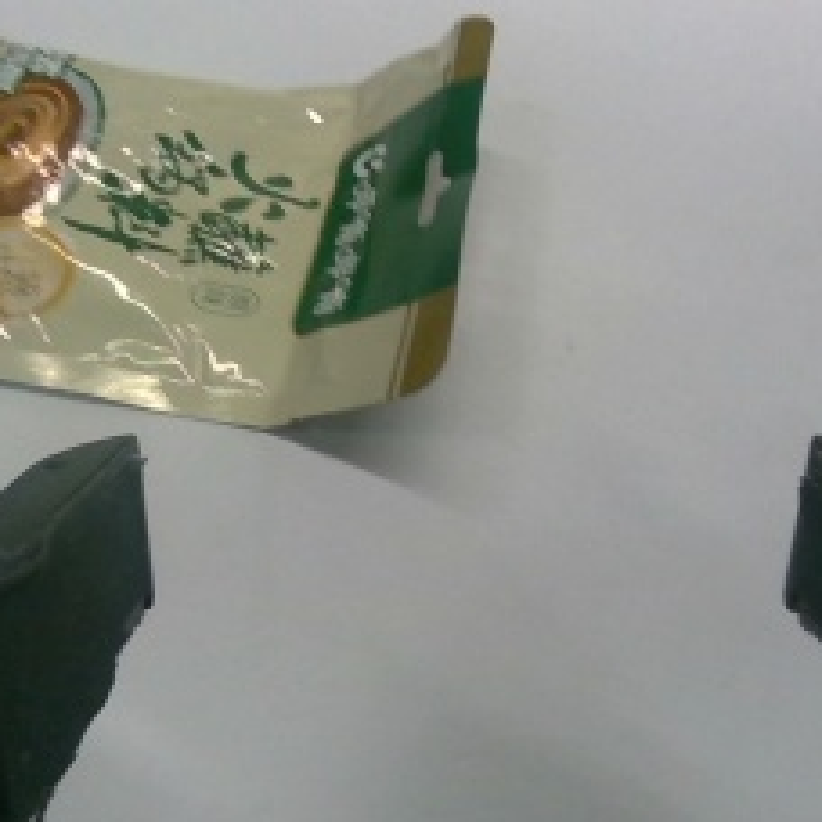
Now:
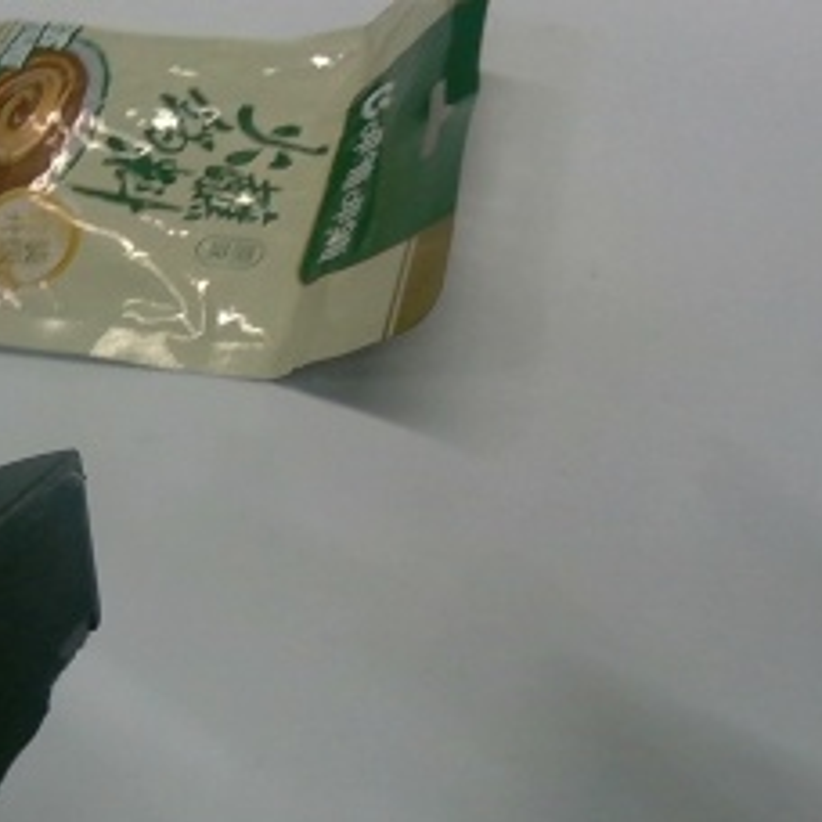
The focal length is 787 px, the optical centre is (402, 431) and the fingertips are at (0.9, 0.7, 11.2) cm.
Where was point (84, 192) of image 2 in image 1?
[78, 227]
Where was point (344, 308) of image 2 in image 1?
[343, 364]
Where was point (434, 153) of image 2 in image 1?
[433, 222]
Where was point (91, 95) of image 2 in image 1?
[86, 128]
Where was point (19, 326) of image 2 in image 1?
[8, 358]
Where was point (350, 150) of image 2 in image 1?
[342, 206]
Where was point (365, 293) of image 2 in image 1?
[365, 353]
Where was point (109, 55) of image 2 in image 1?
[103, 89]
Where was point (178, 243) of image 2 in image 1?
[173, 286]
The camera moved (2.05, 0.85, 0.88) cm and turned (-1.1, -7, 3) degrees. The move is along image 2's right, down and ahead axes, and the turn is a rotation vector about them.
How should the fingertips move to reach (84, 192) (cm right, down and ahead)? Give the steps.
Same point in image 1: (78, 227)
Lens distortion: small
Corrected for the turn = (78, 227) rotated by (1.1, 7, -3) degrees = (174, 234)
Shift in x = 174 - 84 = 90 px
Pixels from centre = 174 - 402 = -228 px
Depth = (focal length * move right - pixels from centre * move ahead) / shift = (787 * 2.05 - (-228) * 0.88) / 90 = (1613.35 - (-200.64)) / 90 = 1813.99 / 90 = 20.2 cm
Right of the camera = (x - centre x) * depth / focal length = (84 - 402) * 20.2 / 787 = -8.2 cm
Down from the camera = (y - centre y) * depth / focal length = (192 - 431) * 20.2 / 787 = -6.1 cm
From the fingertips = (right, down, depth) - fingertips = (-8.2, -6.1, 20.2) - (0.9, 0.7, 11.2) = (-9.1, -6.8, 9.0) cm
Between the fingers? no
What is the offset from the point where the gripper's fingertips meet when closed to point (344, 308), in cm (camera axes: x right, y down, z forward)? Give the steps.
Same point in image 1: (343, 364)
Lens distortion: small
Corrected for the turn = (343, 364) rotated by (1.1, 7, -3) degrees = (435, 350)
Shift in x = 435 - 344 = 91 px
Pixels from centre = 435 - 402 = 33 px
Depth = (focal length * move right - pixels from centre * move ahead) / shift = (787 * 2.05 - 33 * 0.88) / 91 = (1613.35 - 29.04) / 91 = 1584.31 / 91 = 17.4 cm
Right of the camera = (x - centre x) * depth / focal length = (344 - 402) * 17.4 / 787 = -1.3 cm
Down from the camera = (y - centre y) * depth / focal length = (308 - 431) * 17.4 / 787 = -2.7 cm
From the fingertips = (right, down, depth) - fingertips = (-1.3, -2.7, 17.4) - (0.9, 0.7, 11.2) = (-2.2, -3.4, 6.2) cm
Between the fingers? no
